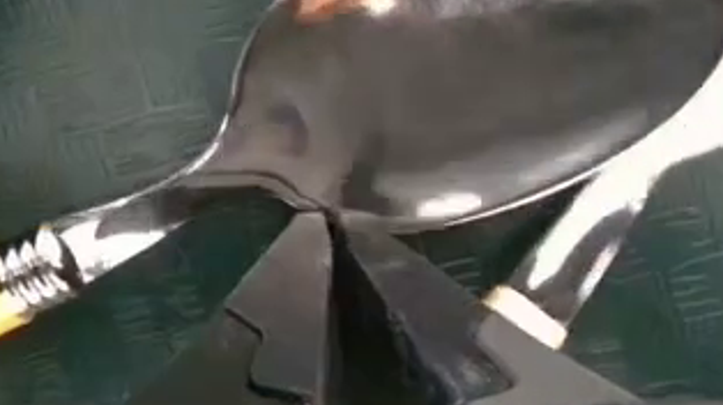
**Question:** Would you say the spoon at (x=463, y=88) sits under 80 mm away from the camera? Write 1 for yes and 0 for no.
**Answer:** 0

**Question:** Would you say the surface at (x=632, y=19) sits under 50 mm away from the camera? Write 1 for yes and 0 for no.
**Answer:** 0

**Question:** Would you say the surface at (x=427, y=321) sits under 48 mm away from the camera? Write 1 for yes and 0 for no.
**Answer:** 0

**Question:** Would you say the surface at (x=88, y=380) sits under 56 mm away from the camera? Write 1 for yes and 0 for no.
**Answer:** 0

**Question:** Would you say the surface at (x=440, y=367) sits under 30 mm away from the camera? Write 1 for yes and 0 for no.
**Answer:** 0

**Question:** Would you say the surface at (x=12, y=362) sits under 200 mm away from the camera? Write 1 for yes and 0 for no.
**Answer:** 1

